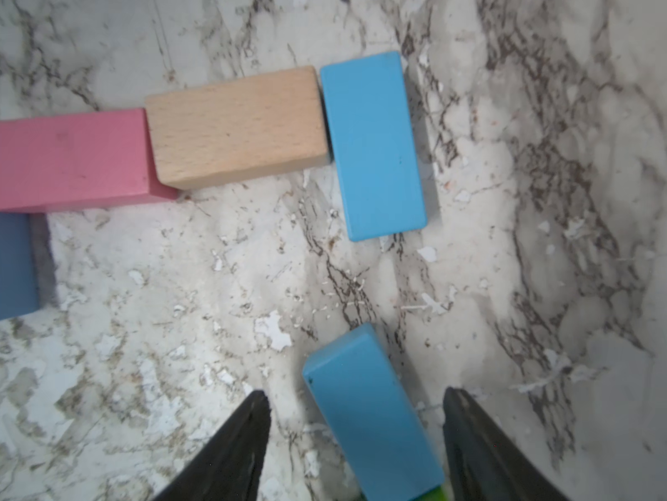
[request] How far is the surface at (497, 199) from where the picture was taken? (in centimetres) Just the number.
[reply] 10.8
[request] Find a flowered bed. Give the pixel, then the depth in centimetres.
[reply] Not in the image
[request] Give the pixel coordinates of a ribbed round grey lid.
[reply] No ribbed round grey lid visible
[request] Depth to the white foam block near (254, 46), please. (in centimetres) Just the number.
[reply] White foam block not found
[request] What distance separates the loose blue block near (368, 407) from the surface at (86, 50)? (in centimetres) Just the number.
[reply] 16.8
